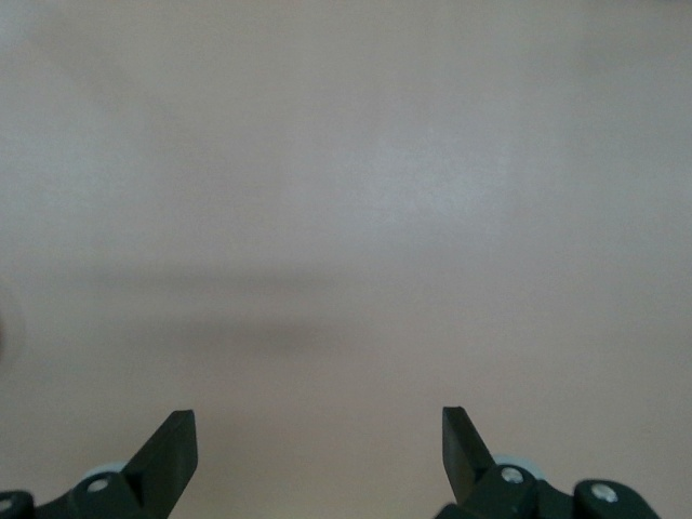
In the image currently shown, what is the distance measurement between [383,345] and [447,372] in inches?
4.19

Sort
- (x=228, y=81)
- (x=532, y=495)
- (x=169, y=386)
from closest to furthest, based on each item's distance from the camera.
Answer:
(x=532, y=495) < (x=228, y=81) < (x=169, y=386)

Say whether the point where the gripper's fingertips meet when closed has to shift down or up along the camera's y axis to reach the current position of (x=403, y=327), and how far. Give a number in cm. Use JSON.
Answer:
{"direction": "down", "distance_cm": 4.0}

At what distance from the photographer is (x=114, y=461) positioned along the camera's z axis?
65.5 cm

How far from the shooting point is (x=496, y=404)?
64.2cm

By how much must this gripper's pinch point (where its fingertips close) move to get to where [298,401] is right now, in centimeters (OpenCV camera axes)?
(-6.6, 15.7, 48.1)

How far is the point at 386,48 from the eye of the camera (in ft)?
1.943

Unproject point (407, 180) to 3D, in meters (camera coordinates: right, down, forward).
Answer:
(0.085, -0.118, 0.610)

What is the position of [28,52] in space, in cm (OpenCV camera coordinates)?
(-46.0, -30.1, 59.8)

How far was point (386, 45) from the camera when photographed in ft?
1.942

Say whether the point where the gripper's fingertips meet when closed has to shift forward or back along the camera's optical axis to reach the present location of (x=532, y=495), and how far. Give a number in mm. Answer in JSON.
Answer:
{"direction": "back", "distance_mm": 65}

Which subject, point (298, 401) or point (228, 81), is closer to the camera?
point (228, 81)

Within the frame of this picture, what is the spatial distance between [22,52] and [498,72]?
68.5 centimetres

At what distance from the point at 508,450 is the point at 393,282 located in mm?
323

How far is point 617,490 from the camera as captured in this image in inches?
3.70

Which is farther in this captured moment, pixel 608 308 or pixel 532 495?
pixel 608 308

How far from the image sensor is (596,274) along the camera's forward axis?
2.037 feet

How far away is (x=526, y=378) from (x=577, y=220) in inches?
9.90

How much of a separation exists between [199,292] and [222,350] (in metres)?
0.096

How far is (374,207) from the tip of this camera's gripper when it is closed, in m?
0.474

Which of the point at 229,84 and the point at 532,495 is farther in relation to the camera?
the point at 229,84

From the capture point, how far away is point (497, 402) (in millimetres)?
642

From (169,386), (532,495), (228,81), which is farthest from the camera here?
(169,386)

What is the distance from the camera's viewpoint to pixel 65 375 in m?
0.644

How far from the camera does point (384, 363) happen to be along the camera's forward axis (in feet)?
2.093

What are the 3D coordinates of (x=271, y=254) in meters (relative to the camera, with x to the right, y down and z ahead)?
(-0.114, -0.010, 0.623)

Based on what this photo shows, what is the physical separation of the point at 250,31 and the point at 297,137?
0.535 ft
